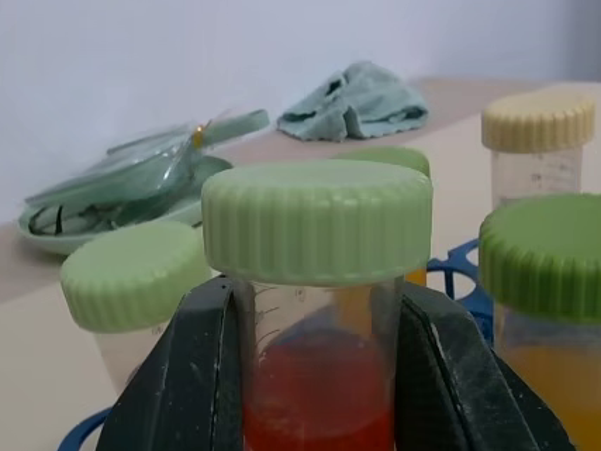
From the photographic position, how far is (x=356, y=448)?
0.274 ft

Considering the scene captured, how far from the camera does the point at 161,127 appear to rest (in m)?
0.618

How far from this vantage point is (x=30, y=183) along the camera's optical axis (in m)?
0.541

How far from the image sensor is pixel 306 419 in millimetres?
81

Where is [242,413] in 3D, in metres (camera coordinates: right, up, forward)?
(-0.009, -0.030, 0.087)

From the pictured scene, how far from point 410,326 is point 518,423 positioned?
22 mm

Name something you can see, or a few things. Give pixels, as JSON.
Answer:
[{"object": "red tube", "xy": [317, 371]}]

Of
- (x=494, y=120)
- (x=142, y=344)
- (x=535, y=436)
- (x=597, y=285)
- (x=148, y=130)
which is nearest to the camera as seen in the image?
(x=535, y=436)

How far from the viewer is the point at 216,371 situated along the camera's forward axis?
0.071m

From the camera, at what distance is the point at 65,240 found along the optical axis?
42.4cm

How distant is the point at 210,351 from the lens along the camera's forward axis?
74mm

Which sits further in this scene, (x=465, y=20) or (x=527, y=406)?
(x=465, y=20)

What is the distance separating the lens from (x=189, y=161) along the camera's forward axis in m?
0.478

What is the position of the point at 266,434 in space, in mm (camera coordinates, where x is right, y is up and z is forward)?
(-5, -33, 85)

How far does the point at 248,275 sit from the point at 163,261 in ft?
0.190

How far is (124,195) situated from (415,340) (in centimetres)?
39.3

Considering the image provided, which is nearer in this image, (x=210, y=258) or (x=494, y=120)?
(x=210, y=258)
